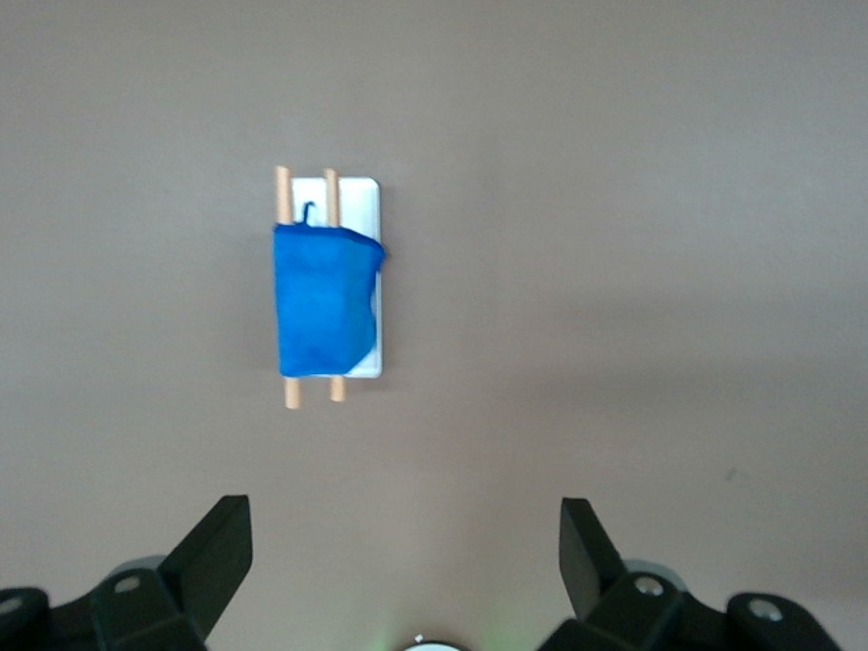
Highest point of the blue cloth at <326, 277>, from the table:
13.3 cm.
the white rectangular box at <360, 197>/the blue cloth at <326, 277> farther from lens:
The white rectangular box.
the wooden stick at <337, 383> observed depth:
57.0 cm.
